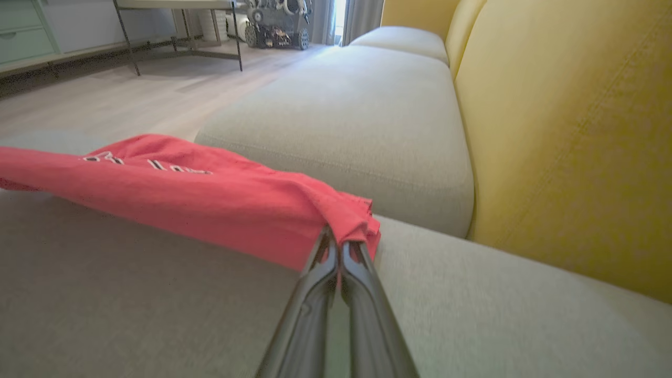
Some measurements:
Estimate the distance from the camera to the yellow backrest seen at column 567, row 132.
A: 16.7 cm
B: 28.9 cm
B
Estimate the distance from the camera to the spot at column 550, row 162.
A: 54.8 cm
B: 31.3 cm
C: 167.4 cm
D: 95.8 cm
B
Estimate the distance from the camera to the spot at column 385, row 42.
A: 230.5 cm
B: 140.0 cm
B
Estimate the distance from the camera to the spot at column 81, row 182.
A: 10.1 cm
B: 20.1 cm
B
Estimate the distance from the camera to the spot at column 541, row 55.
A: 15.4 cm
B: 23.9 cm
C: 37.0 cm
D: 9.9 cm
C
